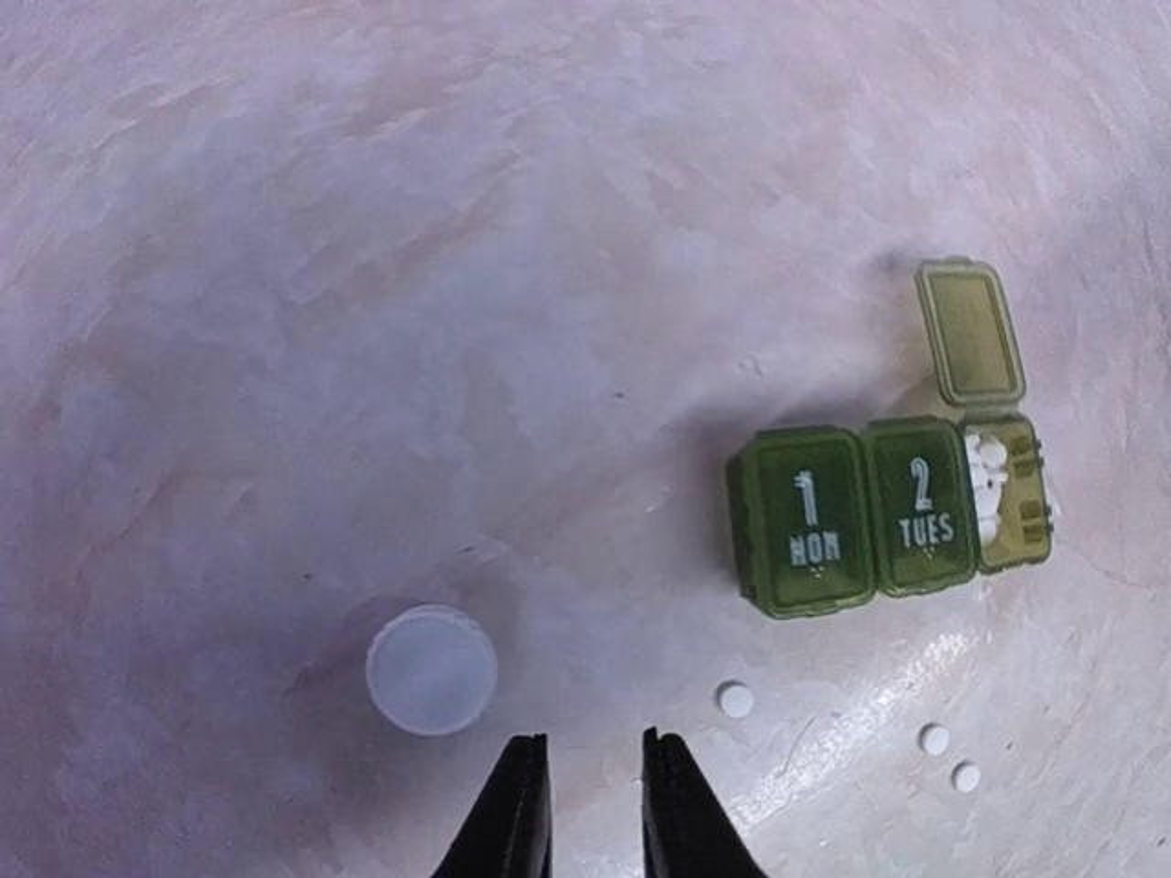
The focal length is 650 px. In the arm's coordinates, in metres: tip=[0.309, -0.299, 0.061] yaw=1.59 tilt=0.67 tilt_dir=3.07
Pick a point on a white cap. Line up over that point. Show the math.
White cap: at (432, 659)
Spot straight below the gripper: (579, 700)
Error right in the picture ≈ -0.033 m
Error up in the picture ≈ 0.012 m
Picture right, in the arm's axes = (cos(yaw), sin(yaw)) = (cos(1.59), sin(1.59)) = (-0.019, 1.000)
Picture up, in the arm's axes = (-sin(yaw), cos(yaw)) = (-1.000, -0.019)
Move = error right * picture right + error up * picture up = -0.033 * (-0.019, 1.000) + 0.012 * (-1.000, -0.019) = (-0.011, -0.033) m
Target = tip + move = (0.309, -0.299) + (-0.011, -0.033) = (0.298, -0.332) m
Length of the move = sqrt((-0.011)^2 + (-0.033)^2) = 0.035 m
Lined up to begin with (within 0.02 m)? 0.035 >= 0.02, so no
